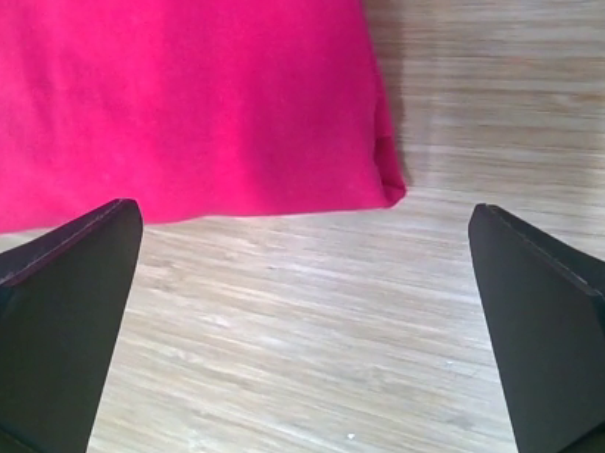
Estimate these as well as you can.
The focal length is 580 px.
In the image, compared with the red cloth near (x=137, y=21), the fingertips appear lower.
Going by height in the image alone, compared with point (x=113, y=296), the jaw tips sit higher.
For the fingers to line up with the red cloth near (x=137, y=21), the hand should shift 6 centimetres left.
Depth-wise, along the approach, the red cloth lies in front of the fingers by 9 centimetres.
